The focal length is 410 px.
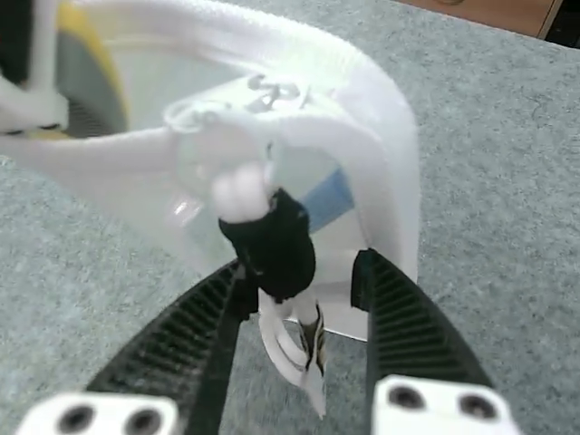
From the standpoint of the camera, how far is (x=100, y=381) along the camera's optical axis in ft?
0.28

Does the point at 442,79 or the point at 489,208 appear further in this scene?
the point at 442,79

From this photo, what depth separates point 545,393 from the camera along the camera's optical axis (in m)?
0.23

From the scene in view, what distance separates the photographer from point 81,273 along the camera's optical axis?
1.004 ft

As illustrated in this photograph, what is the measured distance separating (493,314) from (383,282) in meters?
0.17

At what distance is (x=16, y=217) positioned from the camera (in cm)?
34.0

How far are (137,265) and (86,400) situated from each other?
0.24 metres

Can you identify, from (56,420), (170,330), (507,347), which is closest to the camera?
(56,420)

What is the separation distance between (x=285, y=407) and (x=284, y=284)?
0.487 ft

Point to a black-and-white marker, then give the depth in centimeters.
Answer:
[273,249], 12.0 centimeters

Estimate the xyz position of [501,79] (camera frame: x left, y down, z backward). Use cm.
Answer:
(-18.4, -11.4, -35.0)

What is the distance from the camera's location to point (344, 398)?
9.54 inches

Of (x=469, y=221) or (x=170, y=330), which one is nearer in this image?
(x=170, y=330)

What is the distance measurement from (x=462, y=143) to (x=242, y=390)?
24.2 cm

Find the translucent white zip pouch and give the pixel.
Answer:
(381, 136)

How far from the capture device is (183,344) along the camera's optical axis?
3.80 inches

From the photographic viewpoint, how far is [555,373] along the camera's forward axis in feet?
0.77

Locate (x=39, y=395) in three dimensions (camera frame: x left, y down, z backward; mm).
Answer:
(158, 117, -263)

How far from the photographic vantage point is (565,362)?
0.776ft
